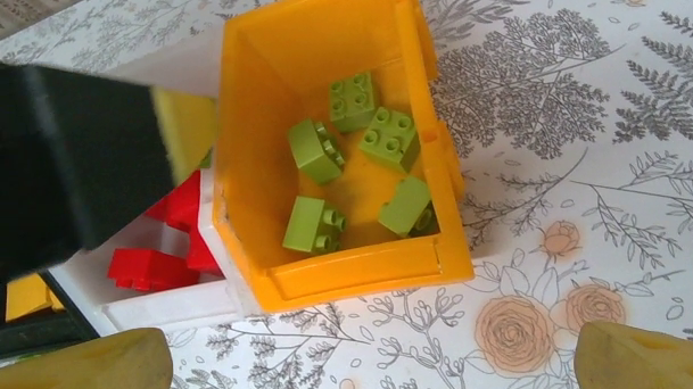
Input: In this image, should the gripper shift left or right to narrow the gap between itself and the green lego seen at column 314, row 229? Return JSON.
Output: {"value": "left"}
Input: Distance check: which is closer to the gripper's fingertips, the orange bin seen at column 360, row 23 or the square green brick seen at column 390, row 140? Return JSON.
Output: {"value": "square green brick"}
Input: Assuming the green lego seen at column 314, row 229 stays put, should the orange bin seen at column 360, row 23 be carried down or up in the picture to reach it? Return JSON.
Output: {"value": "down"}
